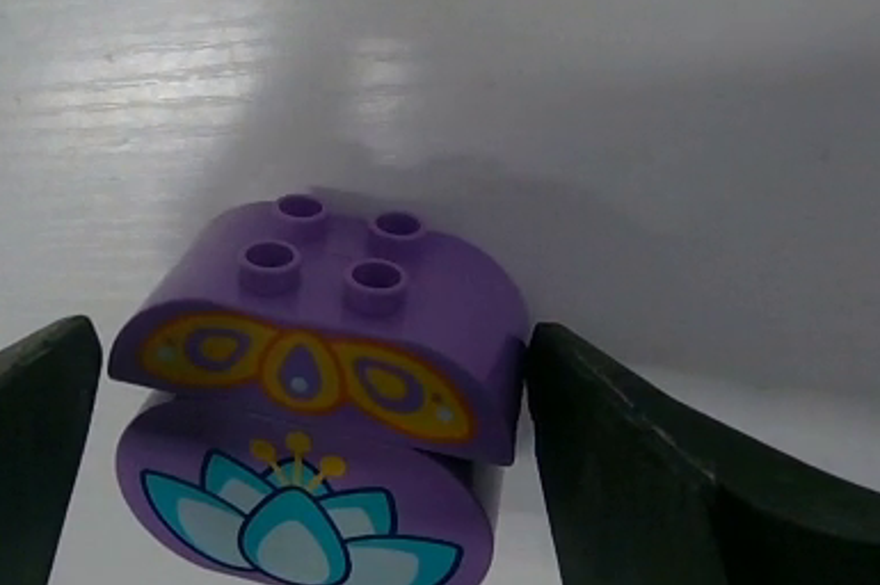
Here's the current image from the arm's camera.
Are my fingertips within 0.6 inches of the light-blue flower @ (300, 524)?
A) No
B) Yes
A
